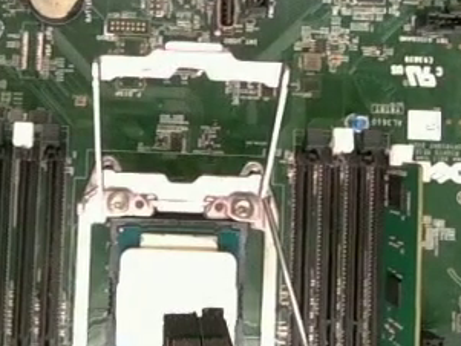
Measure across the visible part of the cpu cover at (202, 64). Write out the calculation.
True size ≈ 6.8 cm
Endpoints: (102, 60), (281, 68)
Size in the image = sqrt((281 - 102)^2 + (68 - 60)^2) = 179 px
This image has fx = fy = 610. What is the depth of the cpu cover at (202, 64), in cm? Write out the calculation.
Depth = focal length * true size / size in the image = 610 * 6.8 / 179 = 23.2 cm
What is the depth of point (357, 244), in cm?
22.8
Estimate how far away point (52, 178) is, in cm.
22.8
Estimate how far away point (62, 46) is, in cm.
23.5
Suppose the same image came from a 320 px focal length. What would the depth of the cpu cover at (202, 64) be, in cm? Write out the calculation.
Depth = focal length * true size / size in the image = 320 * 6.8 / 179 = 12.2 cm
